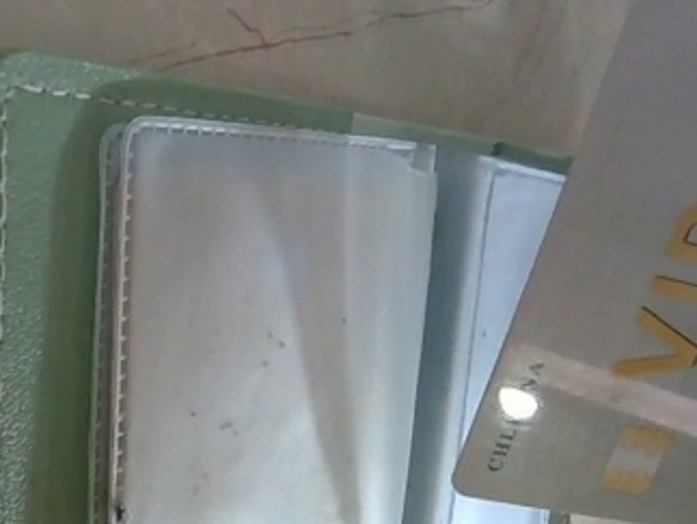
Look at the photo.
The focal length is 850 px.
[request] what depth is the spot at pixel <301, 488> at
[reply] Around 11.5 cm
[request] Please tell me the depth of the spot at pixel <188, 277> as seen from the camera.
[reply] Around 9.4 cm
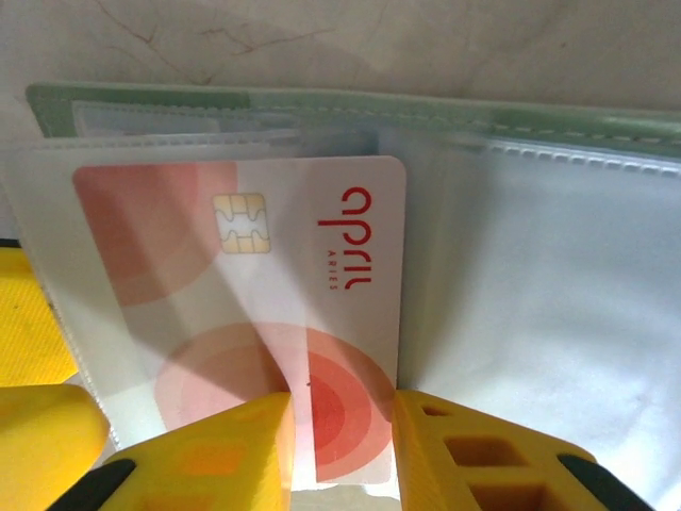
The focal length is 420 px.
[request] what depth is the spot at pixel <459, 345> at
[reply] Around 8.0 cm
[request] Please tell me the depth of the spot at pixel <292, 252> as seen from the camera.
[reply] Around 7.6 cm
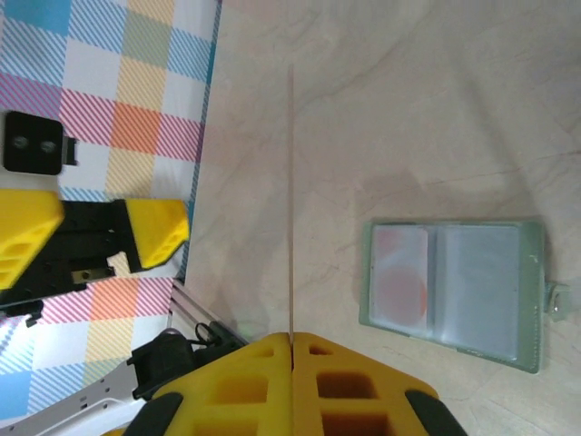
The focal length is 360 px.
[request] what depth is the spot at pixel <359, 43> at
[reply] Around 40.1 cm
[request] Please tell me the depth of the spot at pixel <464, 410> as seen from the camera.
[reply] Around 27.9 cm
